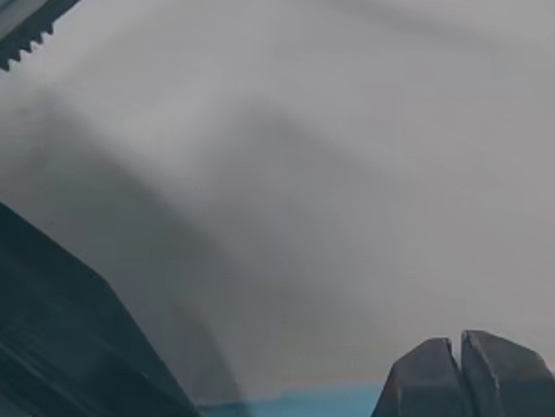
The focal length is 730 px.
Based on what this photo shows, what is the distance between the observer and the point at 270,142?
15.4 centimetres

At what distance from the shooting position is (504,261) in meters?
0.110

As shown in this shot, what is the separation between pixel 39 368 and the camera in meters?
0.097

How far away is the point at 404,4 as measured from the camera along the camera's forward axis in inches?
6.55

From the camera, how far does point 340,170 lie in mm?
139

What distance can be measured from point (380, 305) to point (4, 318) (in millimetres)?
54

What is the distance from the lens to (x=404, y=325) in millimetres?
109

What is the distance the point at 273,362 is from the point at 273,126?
0.060m

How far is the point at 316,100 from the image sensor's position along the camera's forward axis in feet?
0.515

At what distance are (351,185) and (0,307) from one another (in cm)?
6.2

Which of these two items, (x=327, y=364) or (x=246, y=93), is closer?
(x=327, y=364)

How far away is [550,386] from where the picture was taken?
7.2 cm

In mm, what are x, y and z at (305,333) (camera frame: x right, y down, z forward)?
(5, 20, 115)

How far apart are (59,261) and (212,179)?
4.9cm

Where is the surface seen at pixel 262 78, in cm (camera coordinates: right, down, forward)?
(-0.3, -2.9, 17.0)

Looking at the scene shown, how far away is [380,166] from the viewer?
5.33 inches

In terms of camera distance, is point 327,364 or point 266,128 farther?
point 266,128

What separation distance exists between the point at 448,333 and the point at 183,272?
0.055 meters

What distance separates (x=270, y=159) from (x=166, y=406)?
0.067m

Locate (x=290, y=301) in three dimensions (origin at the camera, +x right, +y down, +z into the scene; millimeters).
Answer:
(2, 16, 122)
